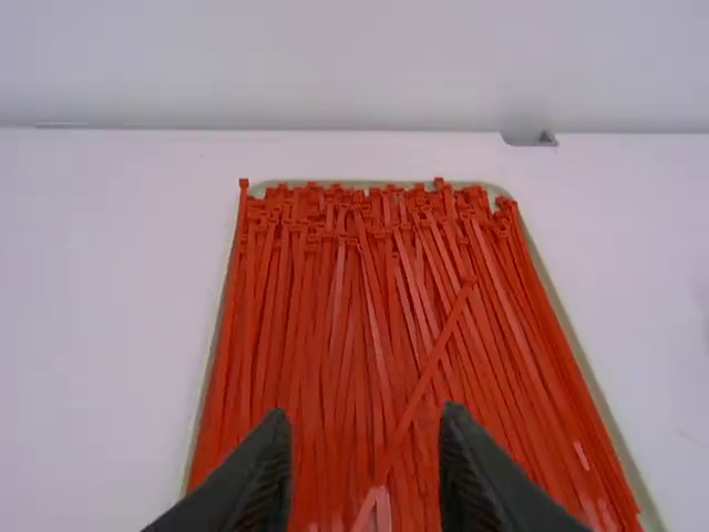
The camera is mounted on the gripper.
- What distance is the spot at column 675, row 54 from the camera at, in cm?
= 50.3
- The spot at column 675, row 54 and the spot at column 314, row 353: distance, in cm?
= 54.6
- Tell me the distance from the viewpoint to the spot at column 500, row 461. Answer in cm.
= 6.7
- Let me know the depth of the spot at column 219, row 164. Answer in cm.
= 45.6
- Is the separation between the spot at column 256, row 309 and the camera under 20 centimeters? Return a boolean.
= False
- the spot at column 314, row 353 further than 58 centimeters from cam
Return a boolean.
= False
